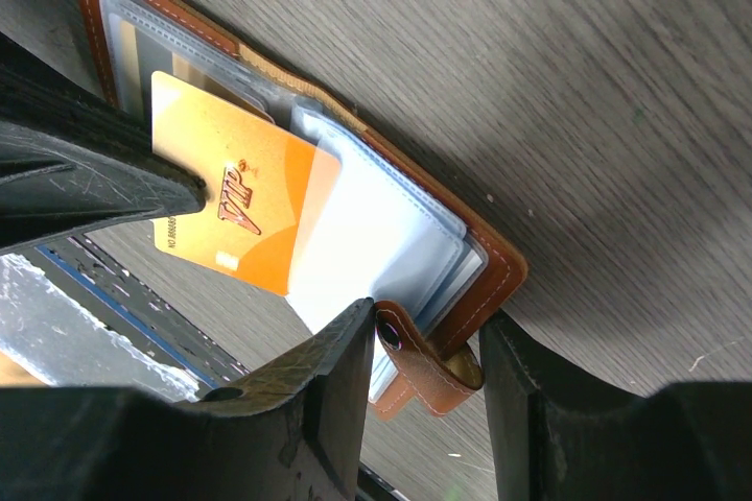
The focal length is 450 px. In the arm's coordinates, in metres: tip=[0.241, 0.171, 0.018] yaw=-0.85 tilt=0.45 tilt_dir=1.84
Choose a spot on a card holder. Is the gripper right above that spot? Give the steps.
Card holder: at (441, 376)
Spot straight below the gripper: (425, 310)
Error right in the image: about 0.015 m
Error up in the image: about 0.002 m
Image right, in the arm's axes = (cos(yaw), sin(yaw)) = (cos(-0.85), sin(-0.85)) = (0.660, -0.751)
Image up, in the arm's axes = (-sin(yaw), cos(yaw)) = (0.751, 0.660)
Move = error right * image right + error up * image up = 0.015 * (0.660, -0.751) + 0.002 * (0.751, 0.660) = (0.011, -0.010) m
Goal = tip + move = (0.241, 0.171) + (0.011, -0.010) = (0.252, 0.161) m
Length of the move = sqrt(0.011^2 + (-0.010)^2) = 0.015 m
Lined up (within 0.02 m)? 0.015 < 0.02, so yes
